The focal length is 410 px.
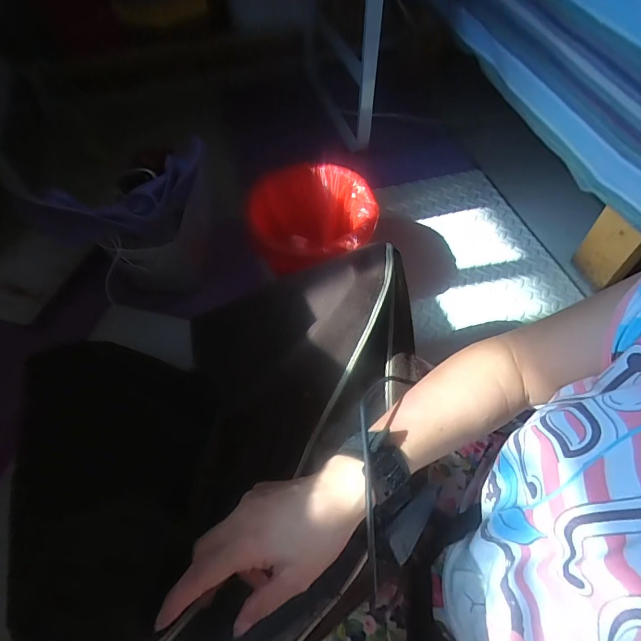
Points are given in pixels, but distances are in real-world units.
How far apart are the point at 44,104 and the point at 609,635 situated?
114.4 centimetres

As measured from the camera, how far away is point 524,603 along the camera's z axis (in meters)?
0.288

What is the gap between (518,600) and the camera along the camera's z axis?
0.962 feet

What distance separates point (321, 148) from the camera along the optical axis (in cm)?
104.8

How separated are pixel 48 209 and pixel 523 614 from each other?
27.79 inches

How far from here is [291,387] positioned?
43.3 centimetres

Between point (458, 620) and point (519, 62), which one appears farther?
point (519, 62)

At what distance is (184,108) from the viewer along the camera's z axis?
1026mm

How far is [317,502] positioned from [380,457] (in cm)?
5.8

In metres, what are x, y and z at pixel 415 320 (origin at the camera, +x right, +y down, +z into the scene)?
(0.172, 0.001, 0.734)

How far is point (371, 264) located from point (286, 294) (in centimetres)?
10.8

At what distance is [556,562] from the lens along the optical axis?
0.858 feet

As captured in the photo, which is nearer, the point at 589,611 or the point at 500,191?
the point at 589,611

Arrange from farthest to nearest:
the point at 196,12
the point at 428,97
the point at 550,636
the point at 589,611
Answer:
the point at 428,97 > the point at 196,12 > the point at 550,636 > the point at 589,611

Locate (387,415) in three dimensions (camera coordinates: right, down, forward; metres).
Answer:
(0.057, 0.082, 0.346)

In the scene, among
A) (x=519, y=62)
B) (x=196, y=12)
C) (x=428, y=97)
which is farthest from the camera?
(x=428, y=97)

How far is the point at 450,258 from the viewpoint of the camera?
79.8 centimetres

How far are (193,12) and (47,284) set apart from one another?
619mm

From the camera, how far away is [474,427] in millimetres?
344

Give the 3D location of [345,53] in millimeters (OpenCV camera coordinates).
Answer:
(51, -546, 843)

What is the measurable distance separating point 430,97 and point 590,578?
1.010 meters

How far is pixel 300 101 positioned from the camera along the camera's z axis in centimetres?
102.0

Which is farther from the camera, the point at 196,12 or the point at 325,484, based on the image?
the point at 196,12
